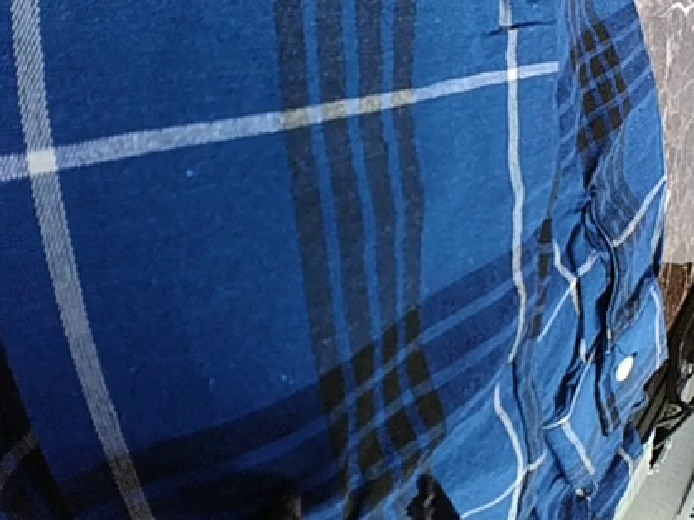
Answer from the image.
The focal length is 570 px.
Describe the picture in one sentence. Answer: A close-up of a blue plaid garment with white and dark stripes, with a white button and bunched fabric on the right.
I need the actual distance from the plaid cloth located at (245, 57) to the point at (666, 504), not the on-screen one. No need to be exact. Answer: 66 cm
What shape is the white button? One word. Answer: Round
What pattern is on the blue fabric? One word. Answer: Plaid
